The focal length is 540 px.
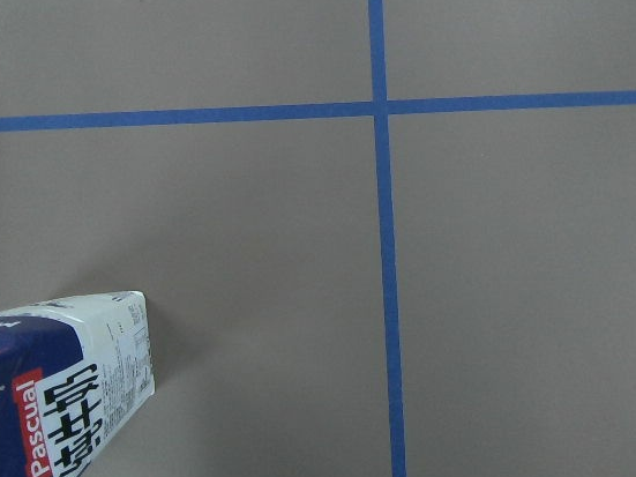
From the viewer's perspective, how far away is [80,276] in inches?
14.67

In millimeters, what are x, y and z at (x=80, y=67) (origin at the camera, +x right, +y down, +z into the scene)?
(-165, -119, 370)

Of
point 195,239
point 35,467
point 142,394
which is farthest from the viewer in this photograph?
point 195,239

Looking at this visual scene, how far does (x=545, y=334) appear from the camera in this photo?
384 millimetres

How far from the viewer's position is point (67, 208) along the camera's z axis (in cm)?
37.2

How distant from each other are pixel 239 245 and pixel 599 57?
290mm

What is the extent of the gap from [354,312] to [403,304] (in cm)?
3.5

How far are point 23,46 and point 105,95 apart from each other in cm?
6.6

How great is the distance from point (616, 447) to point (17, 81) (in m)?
0.496

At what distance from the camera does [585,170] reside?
38.3cm

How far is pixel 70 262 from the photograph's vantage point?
0.372m

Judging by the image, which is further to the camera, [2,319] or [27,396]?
[2,319]

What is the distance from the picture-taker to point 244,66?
14.74 inches

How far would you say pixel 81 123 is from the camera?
0.371 metres

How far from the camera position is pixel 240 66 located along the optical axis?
0.374 meters

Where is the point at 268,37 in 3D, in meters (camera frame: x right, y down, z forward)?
(-0.035, -0.141, 0.375)

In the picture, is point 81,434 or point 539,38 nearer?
point 81,434

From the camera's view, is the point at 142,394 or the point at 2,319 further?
the point at 142,394

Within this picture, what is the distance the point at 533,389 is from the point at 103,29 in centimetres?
39.5

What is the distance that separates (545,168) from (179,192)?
0.259m

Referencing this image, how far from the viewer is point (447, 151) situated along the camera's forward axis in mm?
380

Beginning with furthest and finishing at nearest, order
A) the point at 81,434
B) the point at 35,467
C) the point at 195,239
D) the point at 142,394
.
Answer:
the point at 195,239 → the point at 142,394 → the point at 81,434 → the point at 35,467

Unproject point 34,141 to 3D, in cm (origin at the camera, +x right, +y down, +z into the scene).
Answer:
(-19.7, -6.7, 37.0)
